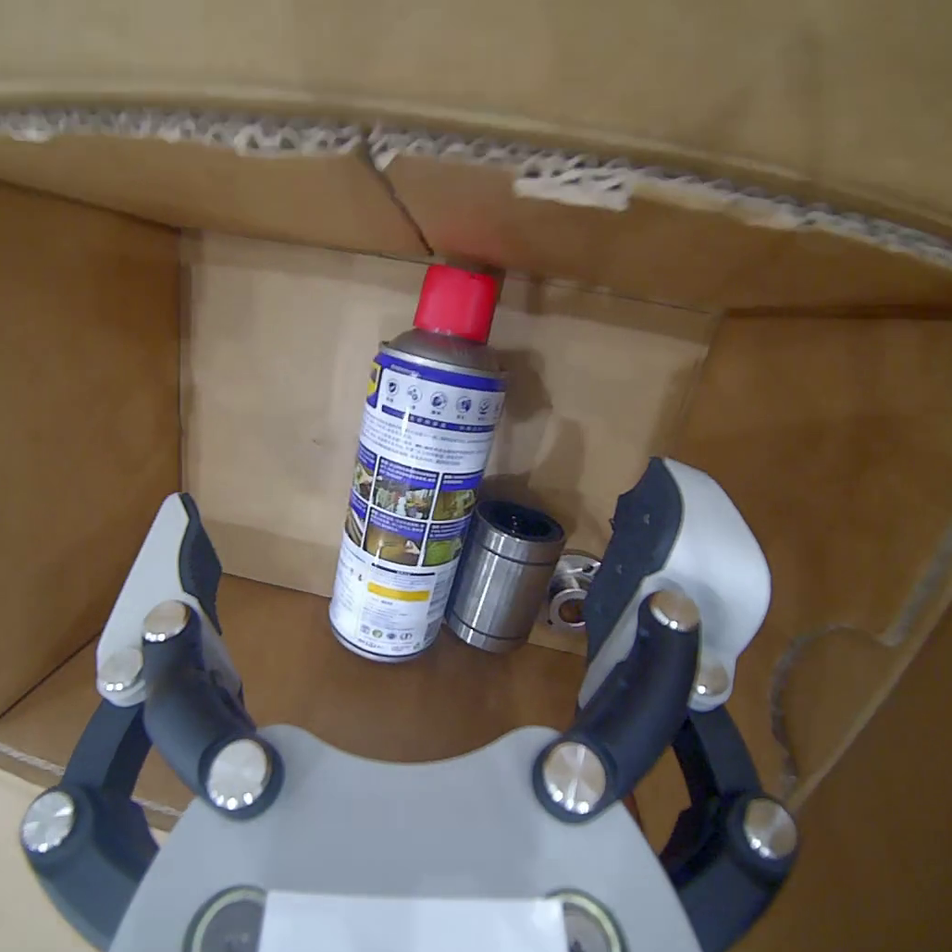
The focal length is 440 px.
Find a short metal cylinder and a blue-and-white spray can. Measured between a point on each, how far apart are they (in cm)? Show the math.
Short metal cylinder: pixel (502, 583), depth ≈ 22.3 cm
Blue-and-white spray can: pixel (419, 500), depth ≈ 19.9 cm
Gap in the image plane ≈ 6.1 cm
Depth gap = 22.3 − 19.9 = 2.4 cm
Distance = √(gap in the image plane² + depth gap²) = √(6.1² + 2.4²) = 6.6 cm
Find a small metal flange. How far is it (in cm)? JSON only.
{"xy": [571, 593], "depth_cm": 25.2}
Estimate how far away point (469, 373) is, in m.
0.183
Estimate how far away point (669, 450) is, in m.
0.239
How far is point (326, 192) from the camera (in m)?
0.119
